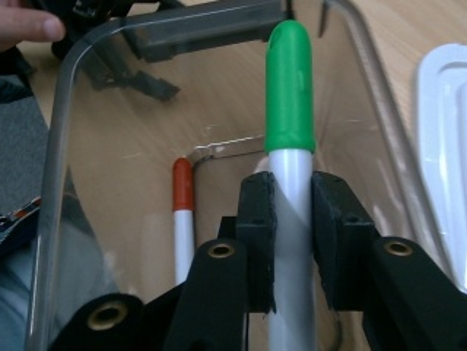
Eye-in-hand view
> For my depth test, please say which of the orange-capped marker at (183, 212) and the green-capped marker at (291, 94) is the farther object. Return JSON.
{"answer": "orange-capped marker"}
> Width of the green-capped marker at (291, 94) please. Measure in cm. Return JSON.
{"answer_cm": 1.7}
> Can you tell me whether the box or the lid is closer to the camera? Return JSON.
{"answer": "box"}
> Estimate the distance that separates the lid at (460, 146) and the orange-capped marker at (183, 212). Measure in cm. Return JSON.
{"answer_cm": 23.0}
